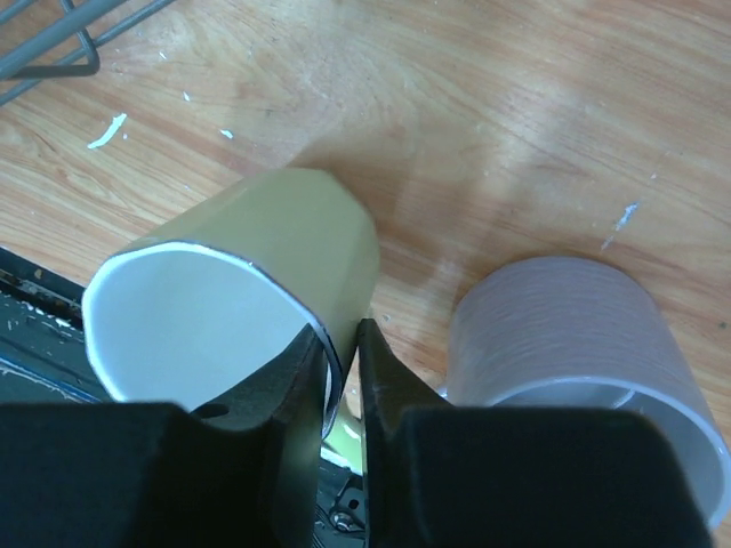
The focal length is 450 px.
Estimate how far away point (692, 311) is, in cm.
20.5
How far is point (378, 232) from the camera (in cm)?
22.5
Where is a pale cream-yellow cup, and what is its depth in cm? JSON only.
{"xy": [268, 246], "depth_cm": 12.5}
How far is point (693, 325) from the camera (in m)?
0.21
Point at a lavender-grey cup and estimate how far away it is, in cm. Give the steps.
Position in the image: (571, 331)
Edge pixels: (461, 300), (716, 426)
Apparent size = √((716 - 461)² + (426 - 300)²) = 284 px
Physical size ≈ 10.8 cm
Depth = focal length · physical size / apparent size = 450 · 10.8 / 284 = 17.1 cm
